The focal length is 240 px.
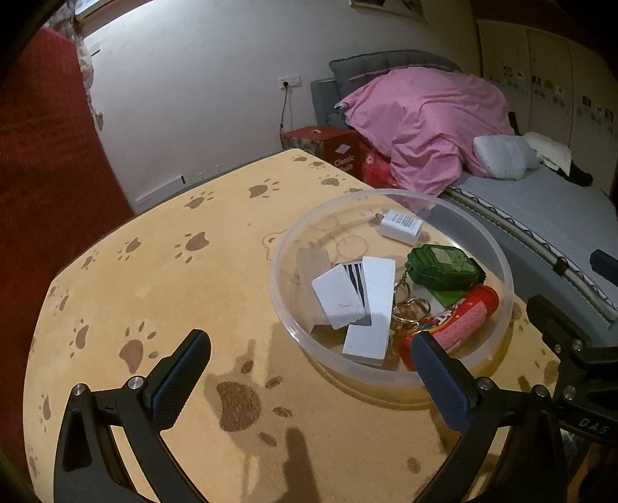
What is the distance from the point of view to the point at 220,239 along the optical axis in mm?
311

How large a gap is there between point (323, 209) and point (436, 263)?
14.2 cm

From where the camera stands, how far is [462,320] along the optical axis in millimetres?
142

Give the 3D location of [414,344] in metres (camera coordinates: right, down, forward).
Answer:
(0.049, 0.039, 0.100)

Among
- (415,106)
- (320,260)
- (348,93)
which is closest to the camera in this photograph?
(320,260)

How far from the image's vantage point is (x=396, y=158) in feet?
3.700

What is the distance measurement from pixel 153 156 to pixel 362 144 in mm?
1394

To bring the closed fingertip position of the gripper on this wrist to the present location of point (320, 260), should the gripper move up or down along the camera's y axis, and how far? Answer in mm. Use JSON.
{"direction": "up", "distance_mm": 37}

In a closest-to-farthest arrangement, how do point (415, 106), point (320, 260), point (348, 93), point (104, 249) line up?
point (320, 260), point (104, 249), point (415, 106), point (348, 93)

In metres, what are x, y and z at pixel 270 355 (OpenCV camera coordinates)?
(-0.033, 0.076, 0.186)

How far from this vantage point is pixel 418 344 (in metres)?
0.097

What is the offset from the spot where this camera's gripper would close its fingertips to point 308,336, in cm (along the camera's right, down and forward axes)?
(-0.1, 1.5, 2.7)

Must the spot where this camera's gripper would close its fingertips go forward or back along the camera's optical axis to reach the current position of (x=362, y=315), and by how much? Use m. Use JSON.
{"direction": "forward", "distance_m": 0.030}

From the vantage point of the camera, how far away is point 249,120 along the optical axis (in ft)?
4.695

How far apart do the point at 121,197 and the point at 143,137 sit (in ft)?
1.397

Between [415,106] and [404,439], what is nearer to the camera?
[404,439]

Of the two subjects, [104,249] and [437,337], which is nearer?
[437,337]

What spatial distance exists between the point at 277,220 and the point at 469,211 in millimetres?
971

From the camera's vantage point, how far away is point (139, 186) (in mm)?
1312

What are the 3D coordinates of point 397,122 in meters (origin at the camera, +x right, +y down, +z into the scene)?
(0.454, -0.726, 1.022)

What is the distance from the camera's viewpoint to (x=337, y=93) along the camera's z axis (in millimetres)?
1435

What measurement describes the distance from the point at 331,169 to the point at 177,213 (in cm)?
30.1

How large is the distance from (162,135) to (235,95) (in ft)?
1.851

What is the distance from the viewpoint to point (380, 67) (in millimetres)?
1307

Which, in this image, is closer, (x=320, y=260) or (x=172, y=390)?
(x=172, y=390)

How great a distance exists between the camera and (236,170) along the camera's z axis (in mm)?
487

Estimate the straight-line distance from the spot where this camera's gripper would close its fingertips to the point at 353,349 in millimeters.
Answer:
45
